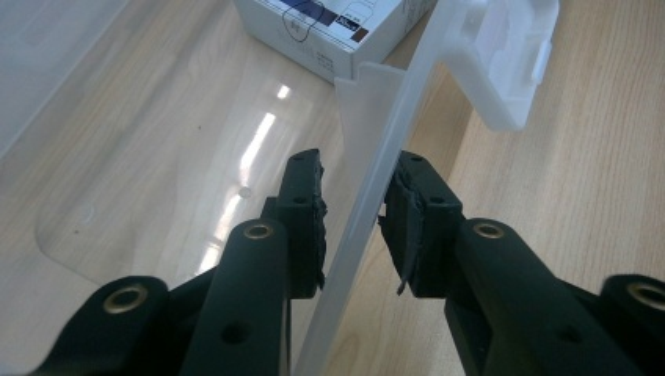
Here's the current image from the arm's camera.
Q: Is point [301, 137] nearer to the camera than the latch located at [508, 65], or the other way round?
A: the latch located at [508, 65]
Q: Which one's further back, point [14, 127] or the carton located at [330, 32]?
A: point [14, 127]
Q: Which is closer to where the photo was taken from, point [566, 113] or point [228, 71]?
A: point [566, 113]
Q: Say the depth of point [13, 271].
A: roughly 17.7 cm
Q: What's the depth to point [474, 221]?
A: roughly 7.8 cm
